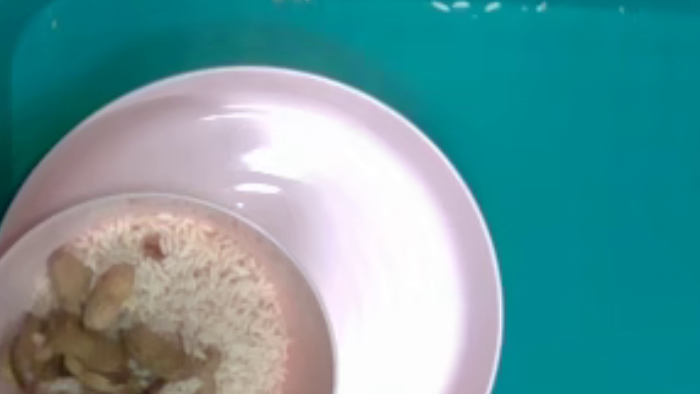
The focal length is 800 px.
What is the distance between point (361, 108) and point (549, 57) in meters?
0.080

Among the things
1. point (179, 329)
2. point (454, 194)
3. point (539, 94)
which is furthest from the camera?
point (539, 94)

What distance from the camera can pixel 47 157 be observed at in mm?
254

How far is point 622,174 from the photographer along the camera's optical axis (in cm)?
32.6

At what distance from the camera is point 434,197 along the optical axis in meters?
0.295

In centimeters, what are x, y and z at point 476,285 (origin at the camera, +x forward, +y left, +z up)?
(29.9, -4.5, -3.3)

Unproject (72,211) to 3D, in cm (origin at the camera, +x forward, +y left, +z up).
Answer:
(25.0, 9.0, -0.5)

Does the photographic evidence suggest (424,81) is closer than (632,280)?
Yes

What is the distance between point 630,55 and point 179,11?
17.1 centimetres

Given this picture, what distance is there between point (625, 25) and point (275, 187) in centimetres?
14.7

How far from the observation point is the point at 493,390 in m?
0.322

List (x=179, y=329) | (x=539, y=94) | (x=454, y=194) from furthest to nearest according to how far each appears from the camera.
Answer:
(x=539, y=94) > (x=454, y=194) > (x=179, y=329)

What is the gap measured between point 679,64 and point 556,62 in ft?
0.162

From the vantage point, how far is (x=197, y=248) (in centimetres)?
27.3

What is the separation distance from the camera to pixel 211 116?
11.02 inches

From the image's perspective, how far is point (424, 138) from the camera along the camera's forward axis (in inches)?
11.23

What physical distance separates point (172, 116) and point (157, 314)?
69 millimetres

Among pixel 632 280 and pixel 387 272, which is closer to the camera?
pixel 387 272

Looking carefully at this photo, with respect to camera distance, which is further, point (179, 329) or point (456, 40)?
point (456, 40)

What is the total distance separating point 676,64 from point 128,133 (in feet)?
0.688

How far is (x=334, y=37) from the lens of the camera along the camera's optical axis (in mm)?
297

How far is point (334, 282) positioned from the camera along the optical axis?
300mm

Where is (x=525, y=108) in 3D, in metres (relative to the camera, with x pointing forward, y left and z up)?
(0.315, -0.065, 0.032)
